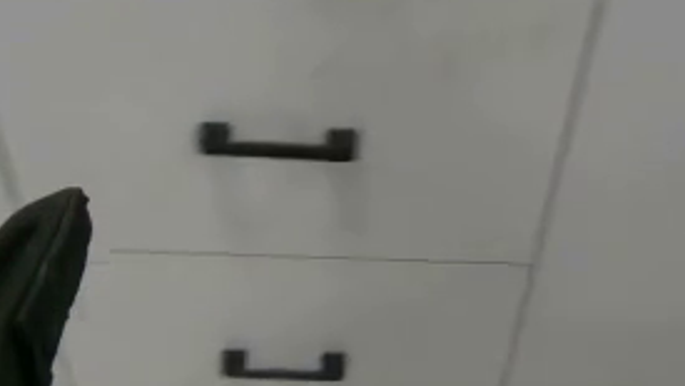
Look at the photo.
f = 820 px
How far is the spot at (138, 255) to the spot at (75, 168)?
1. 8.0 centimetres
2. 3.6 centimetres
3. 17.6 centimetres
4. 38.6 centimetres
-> 1. 8.0 centimetres
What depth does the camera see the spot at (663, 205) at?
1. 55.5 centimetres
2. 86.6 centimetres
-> 1. 55.5 centimetres
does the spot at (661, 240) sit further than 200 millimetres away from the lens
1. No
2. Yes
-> 2. Yes
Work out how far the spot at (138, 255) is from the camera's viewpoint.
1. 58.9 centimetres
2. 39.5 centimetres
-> 1. 58.9 centimetres
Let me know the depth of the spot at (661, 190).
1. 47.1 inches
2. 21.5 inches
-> 2. 21.5 inches
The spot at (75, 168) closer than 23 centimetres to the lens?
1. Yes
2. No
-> 2. No
